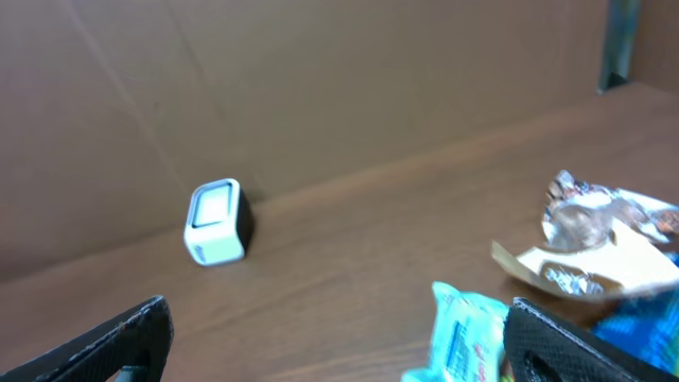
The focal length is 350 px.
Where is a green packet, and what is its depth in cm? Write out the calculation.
Location: (468, 349)
Edge pixels: (432, 335), (502, 358)
Size in pixels = √((502 - 432)² + (358 - 335)²) = 74 px
Physical size ≈ 6.1 cm
Depth = focal length × physical size / size in pixels = 350 × 6.1 / 74 = 28.9 cm
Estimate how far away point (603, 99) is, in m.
0.608
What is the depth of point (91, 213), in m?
0.691
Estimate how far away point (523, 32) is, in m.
0.570
